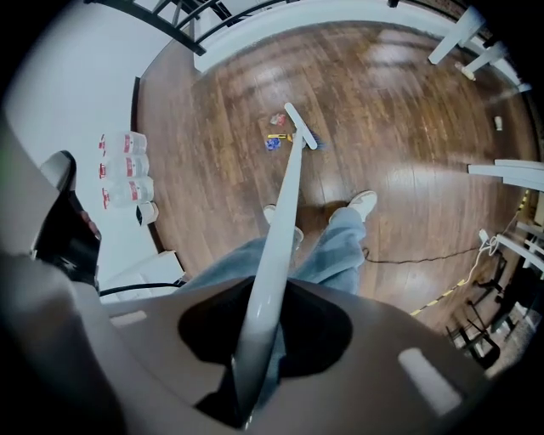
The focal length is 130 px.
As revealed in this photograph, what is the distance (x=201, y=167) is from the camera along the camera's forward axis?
79.7 cm

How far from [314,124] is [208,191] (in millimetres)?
755

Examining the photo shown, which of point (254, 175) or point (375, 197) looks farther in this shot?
point (254, 175)

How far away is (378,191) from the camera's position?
1.673ft

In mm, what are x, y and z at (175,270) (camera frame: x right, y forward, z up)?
(-1043, 1171, -621)

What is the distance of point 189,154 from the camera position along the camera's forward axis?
31.57 inches

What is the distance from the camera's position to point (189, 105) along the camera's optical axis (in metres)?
0.700

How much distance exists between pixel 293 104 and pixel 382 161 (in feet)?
1.702

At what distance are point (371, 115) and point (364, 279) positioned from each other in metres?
0.906

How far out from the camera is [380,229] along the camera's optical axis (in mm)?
548

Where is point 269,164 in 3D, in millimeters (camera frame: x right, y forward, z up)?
(-3, 653, 267)

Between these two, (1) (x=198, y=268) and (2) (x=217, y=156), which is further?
(1) (x=198, y=268)

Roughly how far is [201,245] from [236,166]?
731 mm

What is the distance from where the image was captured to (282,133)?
0.587 metres

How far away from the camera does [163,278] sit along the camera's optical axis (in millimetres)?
1064

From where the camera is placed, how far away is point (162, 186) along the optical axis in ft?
3.298

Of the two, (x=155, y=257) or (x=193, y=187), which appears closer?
(x=193, y=187)

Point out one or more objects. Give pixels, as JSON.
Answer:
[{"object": "broom handle", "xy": [285, 213]}]
